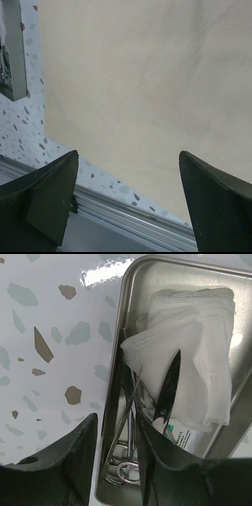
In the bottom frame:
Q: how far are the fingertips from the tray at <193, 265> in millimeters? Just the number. 104
